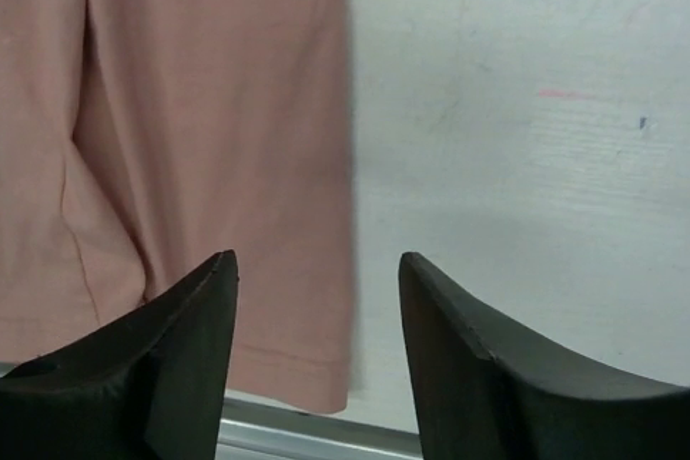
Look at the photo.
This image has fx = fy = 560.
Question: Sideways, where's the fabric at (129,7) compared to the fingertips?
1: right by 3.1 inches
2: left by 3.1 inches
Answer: 2

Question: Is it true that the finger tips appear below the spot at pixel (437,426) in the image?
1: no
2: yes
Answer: 1

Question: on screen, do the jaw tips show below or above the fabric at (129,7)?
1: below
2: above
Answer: 1

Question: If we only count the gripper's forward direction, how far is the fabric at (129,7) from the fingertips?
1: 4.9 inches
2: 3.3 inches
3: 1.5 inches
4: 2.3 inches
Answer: 1

